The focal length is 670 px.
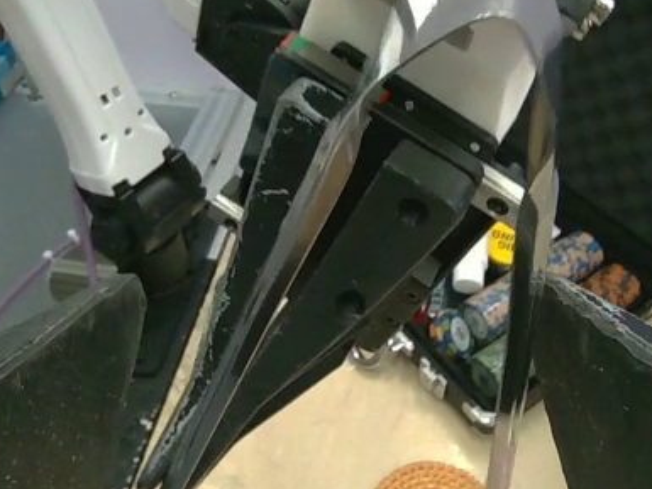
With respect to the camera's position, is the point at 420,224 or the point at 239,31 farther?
the point at 239,31

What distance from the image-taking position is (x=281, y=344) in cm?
18.4

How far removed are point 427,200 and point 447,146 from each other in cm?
1.6

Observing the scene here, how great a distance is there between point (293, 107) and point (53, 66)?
0.328 meters

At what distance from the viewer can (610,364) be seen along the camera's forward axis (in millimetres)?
103

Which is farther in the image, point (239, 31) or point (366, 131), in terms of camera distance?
point (239, 31)

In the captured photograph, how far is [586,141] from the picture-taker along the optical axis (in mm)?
602

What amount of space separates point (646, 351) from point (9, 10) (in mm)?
419

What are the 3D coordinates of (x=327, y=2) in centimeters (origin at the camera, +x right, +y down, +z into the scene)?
(0.0, -6.0, 16.1)

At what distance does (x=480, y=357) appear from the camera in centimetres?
50.6

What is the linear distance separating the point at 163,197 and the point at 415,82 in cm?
37.4

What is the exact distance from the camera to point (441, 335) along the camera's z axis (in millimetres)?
529

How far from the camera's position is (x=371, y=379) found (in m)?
0.548

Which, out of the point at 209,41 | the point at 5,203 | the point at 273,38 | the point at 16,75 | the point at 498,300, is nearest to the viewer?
the point at 273,38

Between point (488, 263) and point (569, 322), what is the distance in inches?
18.69

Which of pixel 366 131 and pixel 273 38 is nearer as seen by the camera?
pixel 366 131

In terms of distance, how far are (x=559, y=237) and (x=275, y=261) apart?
19.00 inches

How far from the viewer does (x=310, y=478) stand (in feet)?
1.631

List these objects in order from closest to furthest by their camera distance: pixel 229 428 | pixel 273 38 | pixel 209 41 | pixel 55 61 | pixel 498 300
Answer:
pixel 229 428 → pixel 273 38 → pixel 209 41 → pixel 55 61 → pixel 498 300

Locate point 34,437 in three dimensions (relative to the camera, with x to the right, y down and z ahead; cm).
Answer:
(-4.2, 2.8, 9.9)

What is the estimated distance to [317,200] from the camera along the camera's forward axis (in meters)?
0.164

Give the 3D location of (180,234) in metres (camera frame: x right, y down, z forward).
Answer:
(-0.123, -0.009, 0.569)

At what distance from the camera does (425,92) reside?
0.166 m
